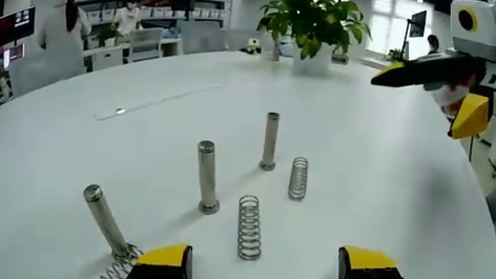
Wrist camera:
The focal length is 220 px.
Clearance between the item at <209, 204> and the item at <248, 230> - 0.6 inches
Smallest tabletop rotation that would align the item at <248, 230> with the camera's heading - 3 degrees
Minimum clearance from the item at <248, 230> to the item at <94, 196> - 2.9 inches
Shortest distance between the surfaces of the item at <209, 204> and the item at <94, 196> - 2.6 inches
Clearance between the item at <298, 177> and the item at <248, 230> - 1.2 inches
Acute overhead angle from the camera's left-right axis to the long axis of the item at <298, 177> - 76 degrees
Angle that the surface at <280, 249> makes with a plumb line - 90 degrees
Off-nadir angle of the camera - 62 degrees
